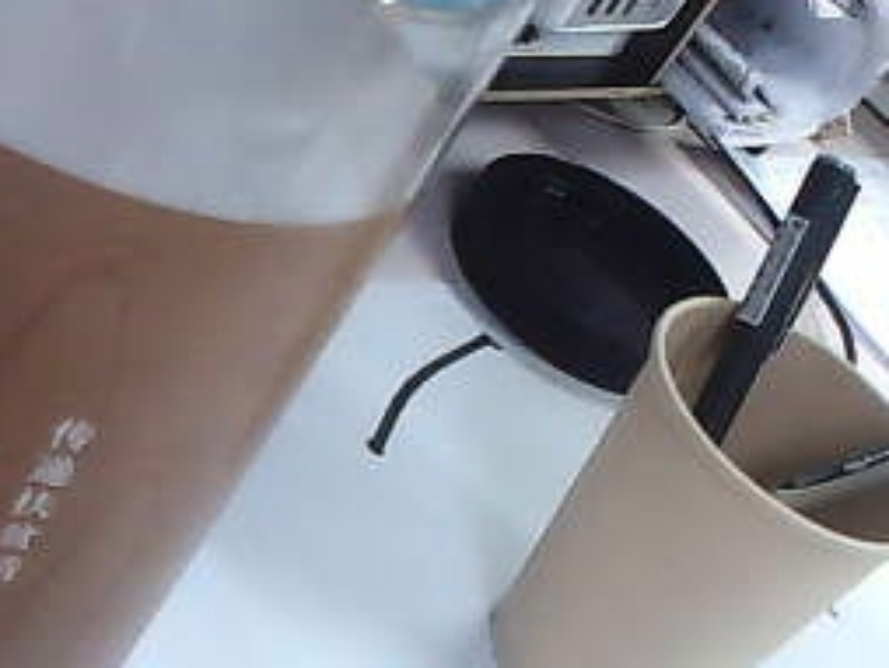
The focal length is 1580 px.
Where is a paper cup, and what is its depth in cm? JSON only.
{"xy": [666, 582], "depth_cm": 33.6}
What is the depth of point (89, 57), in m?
0.177
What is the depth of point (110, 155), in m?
0.185
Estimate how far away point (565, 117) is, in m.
0.620
